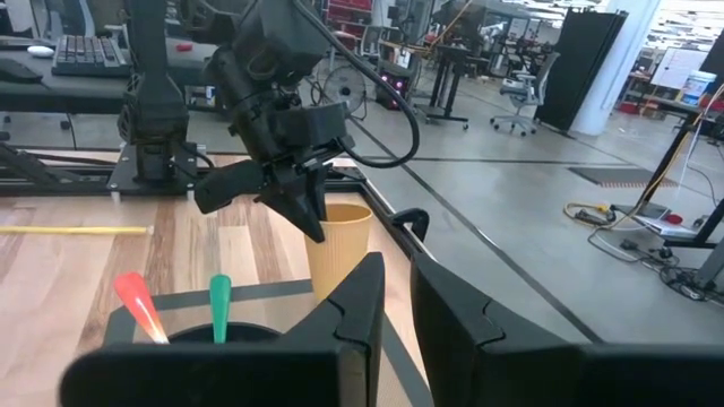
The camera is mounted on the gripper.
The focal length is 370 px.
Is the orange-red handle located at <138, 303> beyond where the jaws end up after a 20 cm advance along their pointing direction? No
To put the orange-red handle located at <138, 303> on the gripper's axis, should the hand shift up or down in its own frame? You'd move down.
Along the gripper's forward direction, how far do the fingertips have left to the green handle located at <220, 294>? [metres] Around 0.159 m to go.
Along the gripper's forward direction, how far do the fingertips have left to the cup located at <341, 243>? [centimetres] Approximately 24.4 cm.
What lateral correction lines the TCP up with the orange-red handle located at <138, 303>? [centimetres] My estimate is 17.8 cm to the left.
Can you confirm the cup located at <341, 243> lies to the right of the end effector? No
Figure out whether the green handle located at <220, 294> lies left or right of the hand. It's left for the green handle located at <220, 294>.
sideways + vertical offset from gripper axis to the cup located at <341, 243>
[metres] To line the gripper up with the cup located at <341, 243> in its own frame, it should move 0.033 m to the left and 0.114 m down.
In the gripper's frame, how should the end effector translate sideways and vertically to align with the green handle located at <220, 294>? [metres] You'd move 0.128 m to the left and 0.118 m down.
